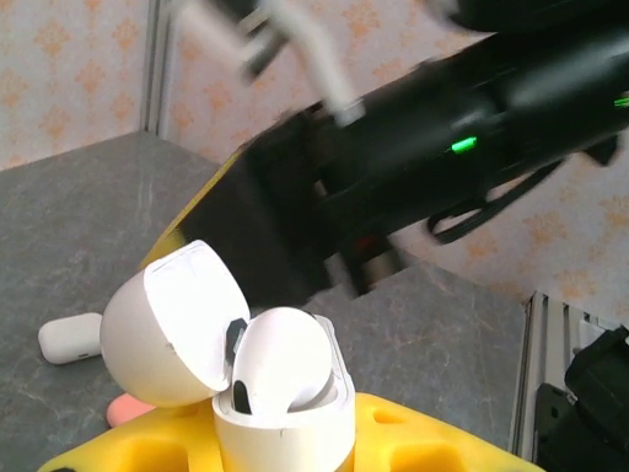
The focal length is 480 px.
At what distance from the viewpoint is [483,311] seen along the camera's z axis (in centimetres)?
66.0

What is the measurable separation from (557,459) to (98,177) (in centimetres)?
65.3

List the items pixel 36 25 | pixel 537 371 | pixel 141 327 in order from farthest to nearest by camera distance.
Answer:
pixel 36 25 → pixel 537 371 → pixel 141 327

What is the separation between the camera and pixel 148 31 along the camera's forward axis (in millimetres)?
813

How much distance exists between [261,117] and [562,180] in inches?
18.49

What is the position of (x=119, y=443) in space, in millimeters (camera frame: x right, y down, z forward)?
(-28, 30, 67)

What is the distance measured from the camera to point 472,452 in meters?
0.068

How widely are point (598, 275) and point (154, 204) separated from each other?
63.3 cm

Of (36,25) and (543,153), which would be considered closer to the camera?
(543,153)

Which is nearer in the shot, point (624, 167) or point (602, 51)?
point (602, 51)

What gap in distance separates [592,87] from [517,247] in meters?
0.598

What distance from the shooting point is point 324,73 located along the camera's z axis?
16.9 cm

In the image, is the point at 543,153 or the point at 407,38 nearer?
the point at 543,153

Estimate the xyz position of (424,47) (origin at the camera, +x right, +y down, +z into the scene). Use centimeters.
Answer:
(15.2, -26.1, 67.9)

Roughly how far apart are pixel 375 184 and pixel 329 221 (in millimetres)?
23

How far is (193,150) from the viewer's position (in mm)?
906

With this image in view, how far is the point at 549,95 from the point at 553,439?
39.6 centimetres

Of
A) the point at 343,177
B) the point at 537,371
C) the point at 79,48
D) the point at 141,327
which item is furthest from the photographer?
the point at 79,48

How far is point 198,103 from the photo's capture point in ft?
2.834

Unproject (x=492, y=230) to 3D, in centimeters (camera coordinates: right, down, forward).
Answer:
(26.3, -0.8, 73.6)

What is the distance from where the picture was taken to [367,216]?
16.3cm

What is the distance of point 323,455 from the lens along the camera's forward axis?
6.4cm

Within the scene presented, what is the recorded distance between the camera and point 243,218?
168 mm
